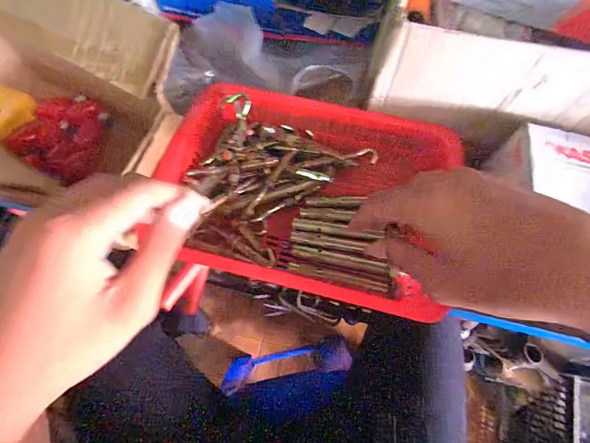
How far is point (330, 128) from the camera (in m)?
0.295
